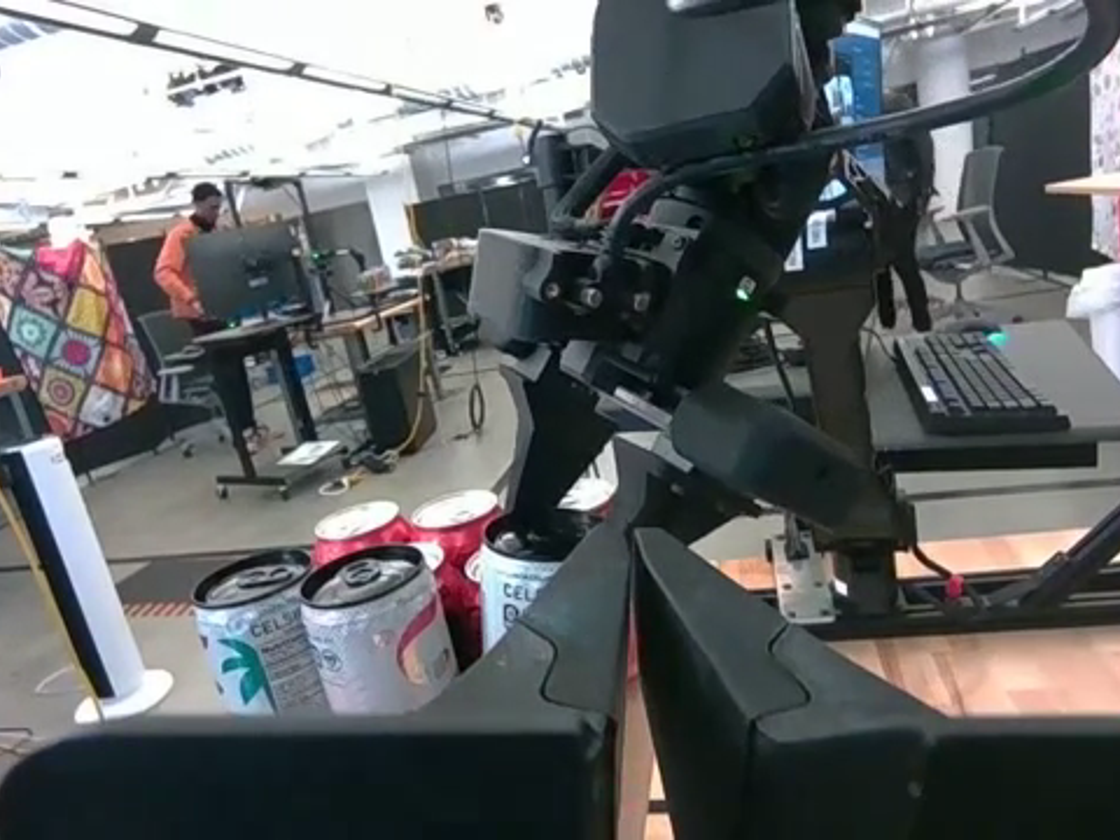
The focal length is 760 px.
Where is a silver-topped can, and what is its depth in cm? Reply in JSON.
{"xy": [374, 614], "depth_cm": 30.0}
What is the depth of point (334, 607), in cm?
30.0
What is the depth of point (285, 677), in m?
0.32
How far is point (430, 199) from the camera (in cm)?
565.2
